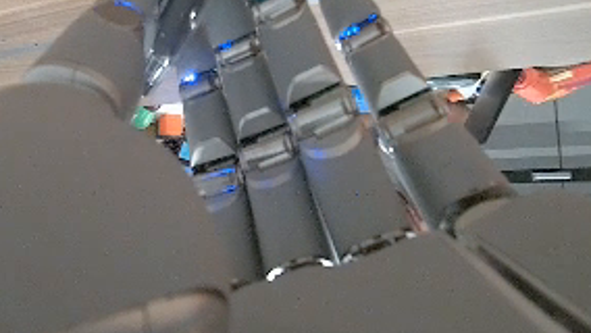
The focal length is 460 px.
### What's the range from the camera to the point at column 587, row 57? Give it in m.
0.590 metres

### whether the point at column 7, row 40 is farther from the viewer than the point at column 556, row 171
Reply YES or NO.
NO

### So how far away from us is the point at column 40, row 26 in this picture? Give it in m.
0.373 metres

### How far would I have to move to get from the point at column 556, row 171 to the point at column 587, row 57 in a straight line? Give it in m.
1.743 metres

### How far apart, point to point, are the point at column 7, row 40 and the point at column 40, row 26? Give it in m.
0.056 metres

